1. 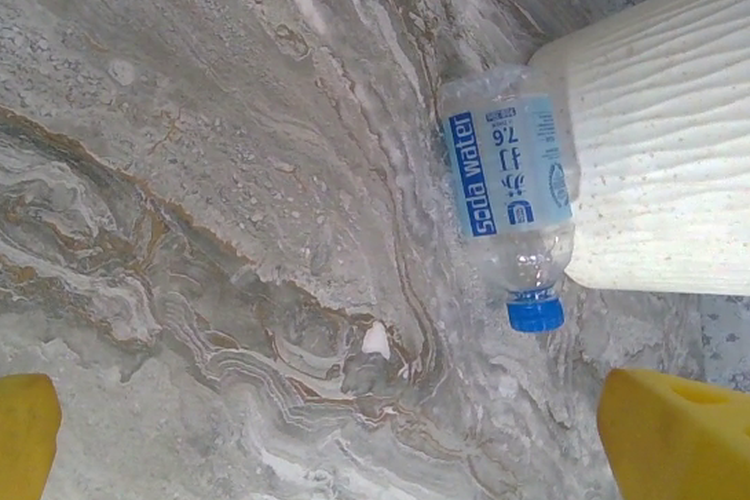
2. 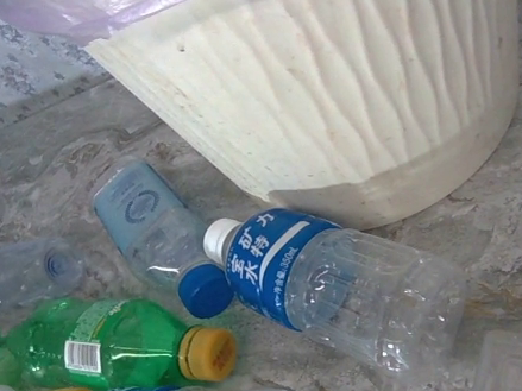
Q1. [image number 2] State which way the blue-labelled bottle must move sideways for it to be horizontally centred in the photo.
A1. left

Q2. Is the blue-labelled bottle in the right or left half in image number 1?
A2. right

